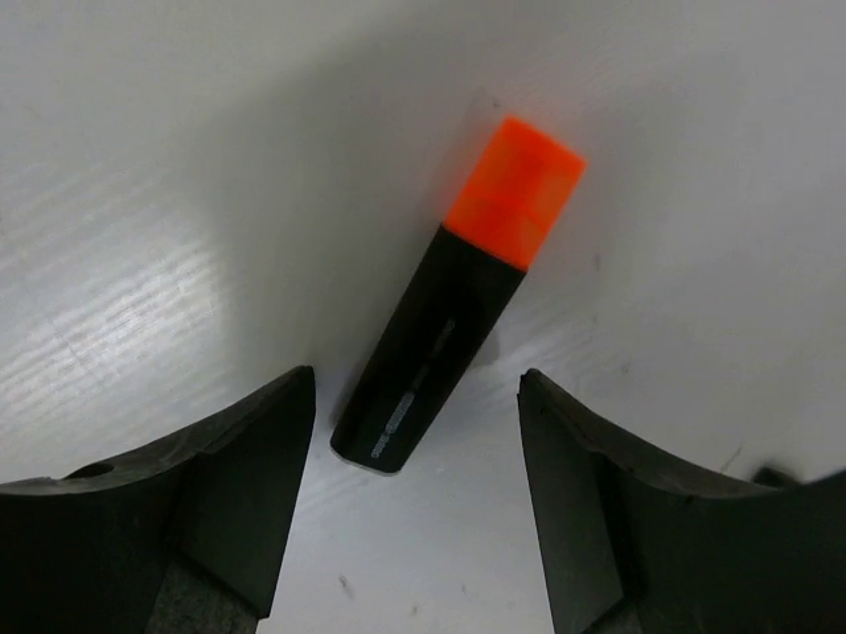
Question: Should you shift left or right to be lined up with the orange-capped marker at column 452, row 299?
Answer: right

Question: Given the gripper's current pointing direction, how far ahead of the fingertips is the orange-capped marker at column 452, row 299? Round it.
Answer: 1 centimetre

